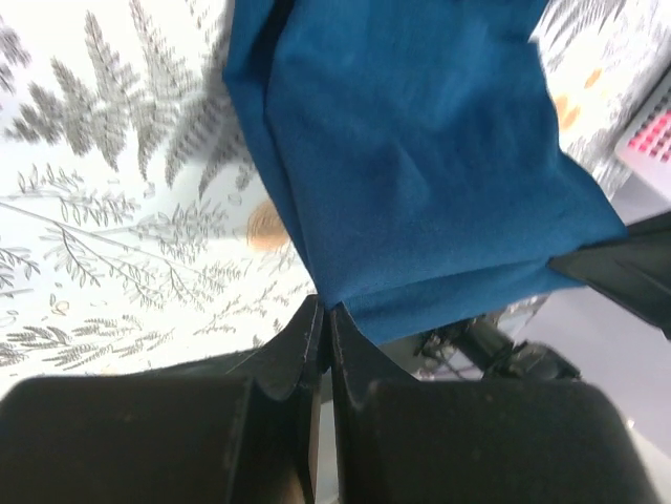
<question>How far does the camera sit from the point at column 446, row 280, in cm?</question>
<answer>around 19.4 cm</answer>
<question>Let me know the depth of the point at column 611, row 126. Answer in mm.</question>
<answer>around 476 mm</answer>
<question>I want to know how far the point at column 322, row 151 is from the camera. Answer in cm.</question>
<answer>around 17.0 cm</answer>
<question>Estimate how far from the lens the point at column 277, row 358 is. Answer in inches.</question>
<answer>around 3.5 in</answer>
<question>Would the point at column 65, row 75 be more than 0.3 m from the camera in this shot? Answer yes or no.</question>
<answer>no</answer>
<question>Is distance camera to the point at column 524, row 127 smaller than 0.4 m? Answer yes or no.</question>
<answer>yes</answer>
